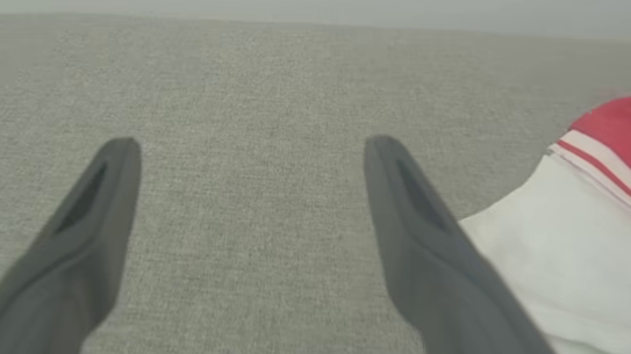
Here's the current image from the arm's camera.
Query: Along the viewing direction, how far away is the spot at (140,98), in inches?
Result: Approximately 13.0 in
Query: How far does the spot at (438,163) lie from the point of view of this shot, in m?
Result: Approximately 0.292 m
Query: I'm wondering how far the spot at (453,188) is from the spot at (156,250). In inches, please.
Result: Approximately 5.5 in
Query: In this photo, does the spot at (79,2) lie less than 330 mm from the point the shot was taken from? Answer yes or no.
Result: No
